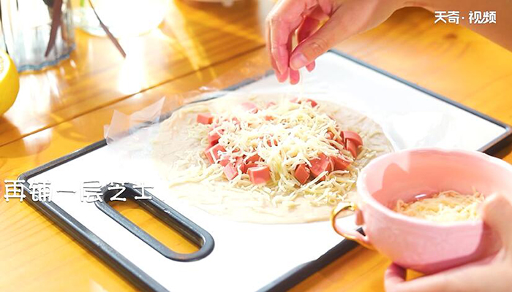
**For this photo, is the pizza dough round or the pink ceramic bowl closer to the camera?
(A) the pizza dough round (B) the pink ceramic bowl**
(B)

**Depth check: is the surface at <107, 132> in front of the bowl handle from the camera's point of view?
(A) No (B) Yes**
(A)

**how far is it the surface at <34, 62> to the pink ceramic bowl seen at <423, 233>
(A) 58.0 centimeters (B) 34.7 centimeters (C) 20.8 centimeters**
(A)

